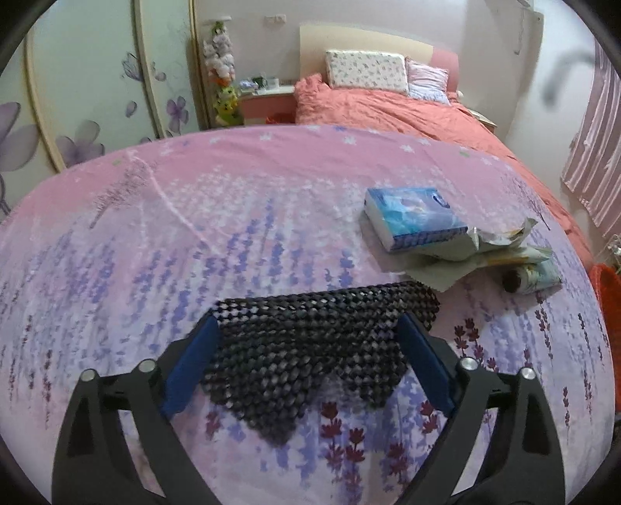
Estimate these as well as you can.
**between point (x=467, y=105) and point (x=157, y=306) which is further from camera**
Point (x=467, y=105).

**How far off is point (x=339, y=77) from whoever took this picture?**
1.39 metres.

**Is point (x=440, y=386) more than 0.026 metres from where the picture was taken? (yes/no)**
Yes.

**How far away from the viewer does point (x=438, y=103) sit?**
1.42 metres.

